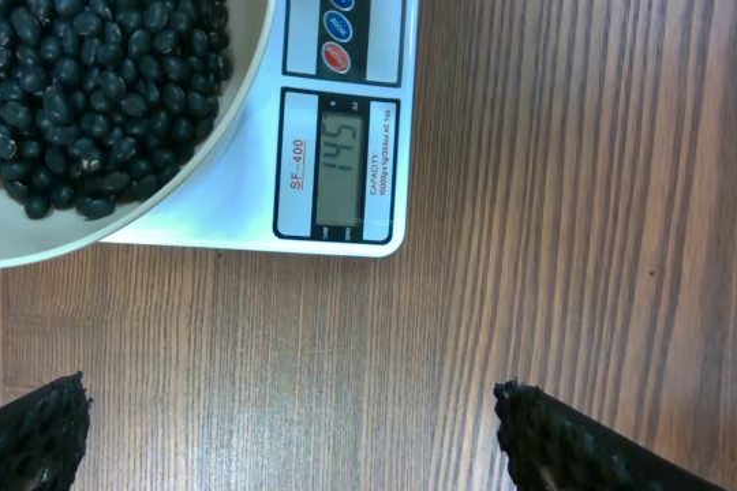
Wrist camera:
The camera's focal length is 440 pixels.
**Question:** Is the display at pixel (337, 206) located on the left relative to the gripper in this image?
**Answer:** No

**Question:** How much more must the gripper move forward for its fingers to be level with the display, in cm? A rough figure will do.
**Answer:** 12 centimetres

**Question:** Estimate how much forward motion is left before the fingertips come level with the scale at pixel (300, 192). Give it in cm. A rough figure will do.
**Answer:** 12 centimetres

